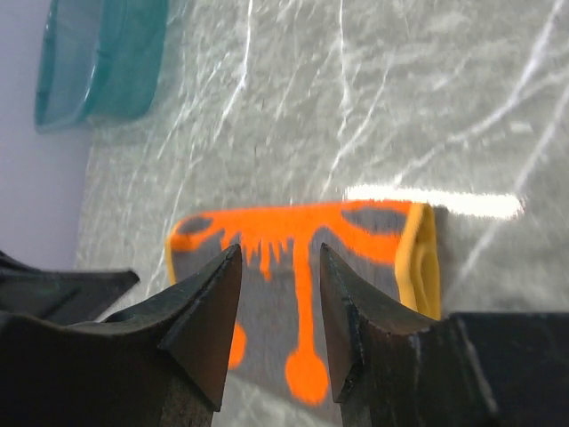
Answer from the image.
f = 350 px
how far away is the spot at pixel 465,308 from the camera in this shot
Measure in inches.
6.9 inches.
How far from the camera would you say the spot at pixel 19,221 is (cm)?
63.2 centimetres.
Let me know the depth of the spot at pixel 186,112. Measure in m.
0.399 metres.
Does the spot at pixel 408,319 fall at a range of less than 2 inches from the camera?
No.
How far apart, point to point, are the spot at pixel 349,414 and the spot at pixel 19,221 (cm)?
75.3 centimetres.
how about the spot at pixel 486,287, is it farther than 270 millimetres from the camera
No.
